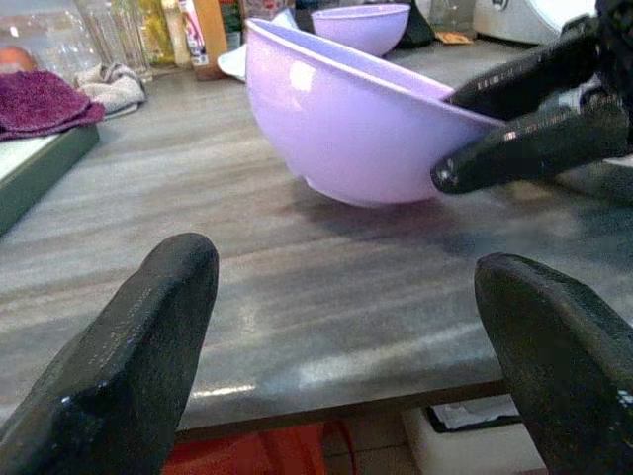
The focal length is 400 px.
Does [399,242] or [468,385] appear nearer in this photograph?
[468,385]

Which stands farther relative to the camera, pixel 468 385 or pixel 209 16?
pixel 209 16

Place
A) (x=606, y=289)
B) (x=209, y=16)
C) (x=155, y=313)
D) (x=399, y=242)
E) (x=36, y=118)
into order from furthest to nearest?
(x=209, y=16)
(x=36, y=118)
(x=399, y=242)
(x=606, y=289)
(x=155, y=313)

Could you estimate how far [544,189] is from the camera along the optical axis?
0.756 feet

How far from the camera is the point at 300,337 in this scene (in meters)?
0.155

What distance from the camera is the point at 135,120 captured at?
16.87 inches

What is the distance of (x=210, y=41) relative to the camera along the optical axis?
20.85 inches

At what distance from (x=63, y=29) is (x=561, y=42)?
2.124 feet

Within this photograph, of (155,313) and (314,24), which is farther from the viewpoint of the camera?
(314,24)

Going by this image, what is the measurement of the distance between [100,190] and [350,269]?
0.664 ft

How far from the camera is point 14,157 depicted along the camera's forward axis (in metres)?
0.293

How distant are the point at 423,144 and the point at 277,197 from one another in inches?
4.62

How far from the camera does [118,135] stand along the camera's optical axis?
39.0cm

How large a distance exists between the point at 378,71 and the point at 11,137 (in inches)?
12.00

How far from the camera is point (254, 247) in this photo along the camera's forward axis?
20.7 cm

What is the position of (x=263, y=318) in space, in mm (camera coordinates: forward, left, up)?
(165, 23, -33)

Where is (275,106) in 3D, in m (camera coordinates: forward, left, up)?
(0.171, 0.019, 0.056)

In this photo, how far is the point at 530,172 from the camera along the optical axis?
0.146 m

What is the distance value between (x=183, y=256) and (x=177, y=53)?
0.628 m

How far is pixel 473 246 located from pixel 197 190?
0.178m

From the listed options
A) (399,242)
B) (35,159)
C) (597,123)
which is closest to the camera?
(597,123)

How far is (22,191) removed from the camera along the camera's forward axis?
26.5 centimetres

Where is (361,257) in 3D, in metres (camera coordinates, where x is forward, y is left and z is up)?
(0.193, -0.020, -0.010)
